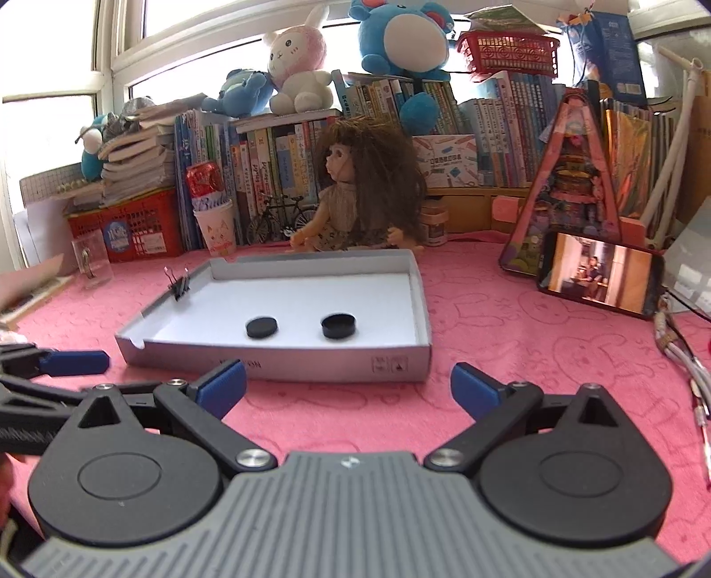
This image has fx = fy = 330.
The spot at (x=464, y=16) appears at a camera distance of 398 millimetres.
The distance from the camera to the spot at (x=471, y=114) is 533 millimetres.
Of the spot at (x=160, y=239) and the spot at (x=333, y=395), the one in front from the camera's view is the spot at (x=333, y=395).
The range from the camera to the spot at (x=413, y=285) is 377 millimetres.
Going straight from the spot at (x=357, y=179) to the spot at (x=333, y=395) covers 344 millimetres.
